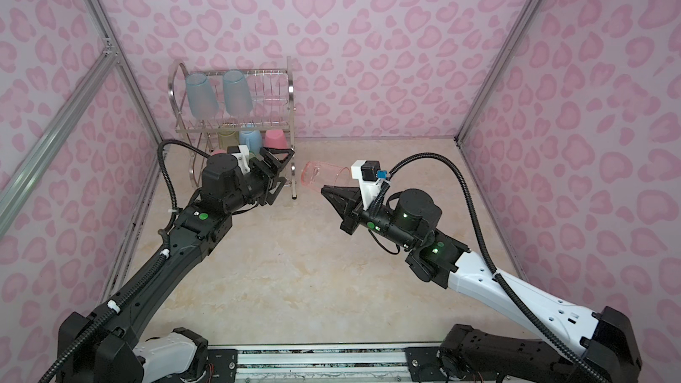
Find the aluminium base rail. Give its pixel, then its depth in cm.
(271, 370), 75.1 cm
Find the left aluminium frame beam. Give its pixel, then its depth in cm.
(109, 56), 90.7 cm
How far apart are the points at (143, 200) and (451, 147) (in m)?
1.154
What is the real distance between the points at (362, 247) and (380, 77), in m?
0.566
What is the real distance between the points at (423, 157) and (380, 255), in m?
0.454
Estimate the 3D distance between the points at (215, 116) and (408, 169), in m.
0.574
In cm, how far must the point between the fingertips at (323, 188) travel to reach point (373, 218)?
12.6
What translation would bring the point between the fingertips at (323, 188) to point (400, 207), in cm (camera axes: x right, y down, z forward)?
11.8, 2.2, -13.8
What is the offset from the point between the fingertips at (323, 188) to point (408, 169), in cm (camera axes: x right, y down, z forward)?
14.4, -4.3, -10.8
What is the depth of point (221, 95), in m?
0.881
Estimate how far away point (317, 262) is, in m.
0.917
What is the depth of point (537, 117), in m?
0.896
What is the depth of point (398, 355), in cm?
77.2
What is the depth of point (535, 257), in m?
0.902
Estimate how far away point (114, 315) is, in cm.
41.8
